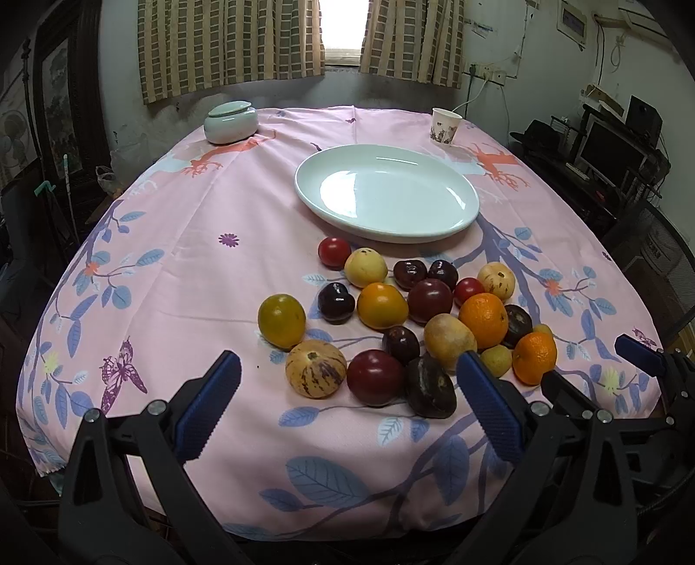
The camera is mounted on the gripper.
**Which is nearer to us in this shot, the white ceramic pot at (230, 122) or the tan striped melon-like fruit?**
The tan striped melon-like fruit is nearer.

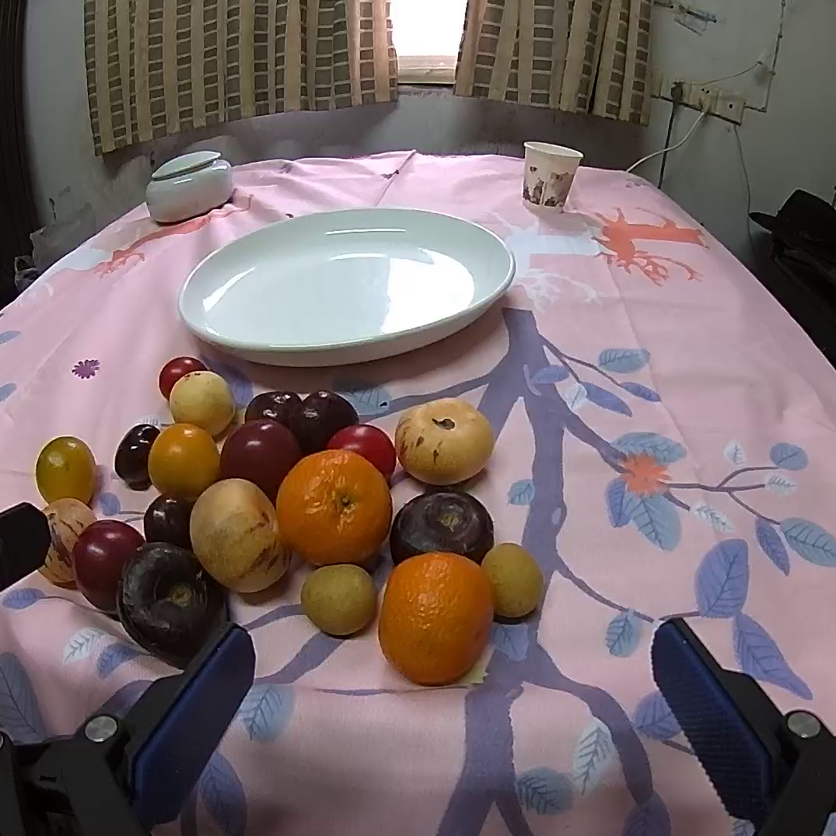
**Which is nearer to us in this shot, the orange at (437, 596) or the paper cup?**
The orange is nearer.

